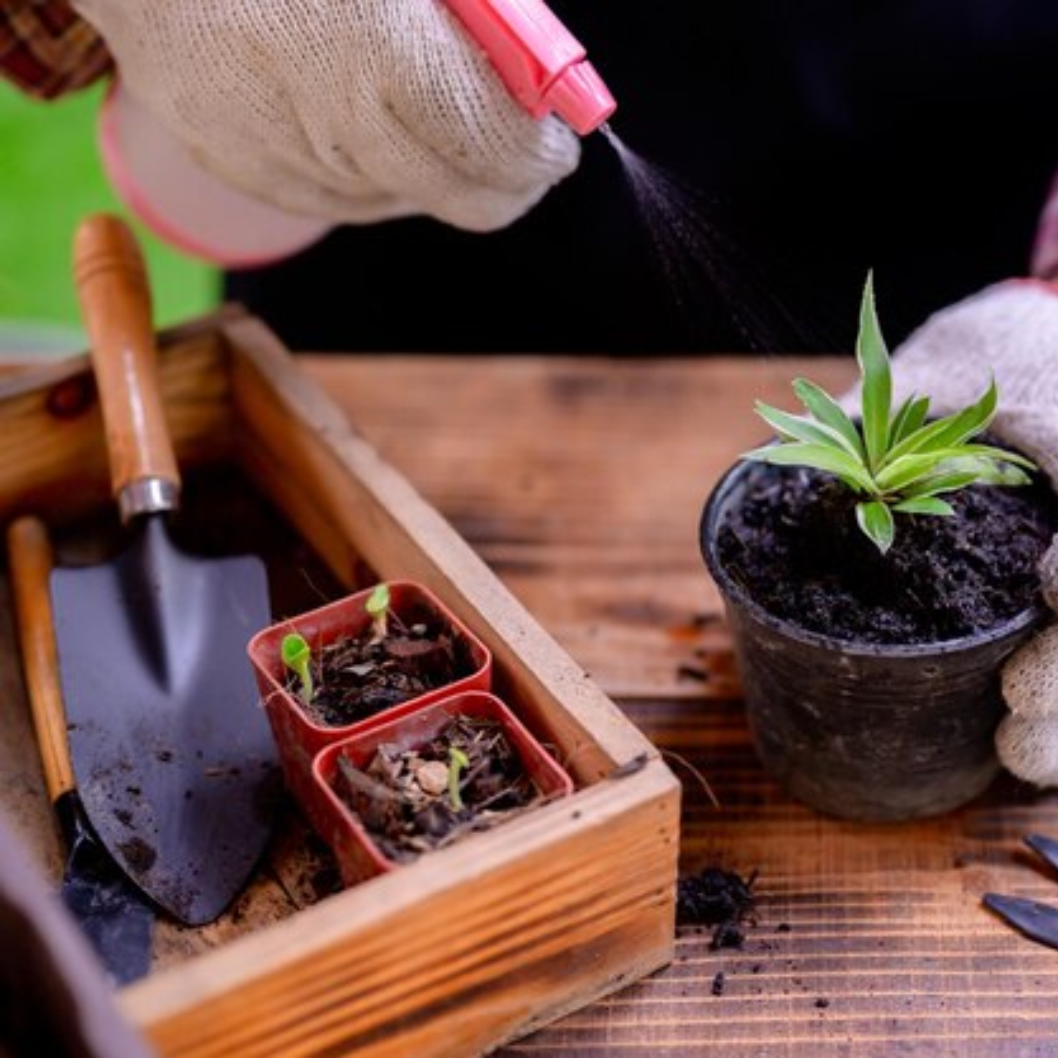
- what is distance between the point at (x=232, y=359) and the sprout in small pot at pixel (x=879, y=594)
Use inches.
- Roughly 10.3in
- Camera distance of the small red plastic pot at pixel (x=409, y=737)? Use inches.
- Roughly 24.4in
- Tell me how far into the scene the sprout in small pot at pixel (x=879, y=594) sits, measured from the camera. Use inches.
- Roughly 25.5in
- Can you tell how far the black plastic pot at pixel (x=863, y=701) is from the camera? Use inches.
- Roughly 25.5in
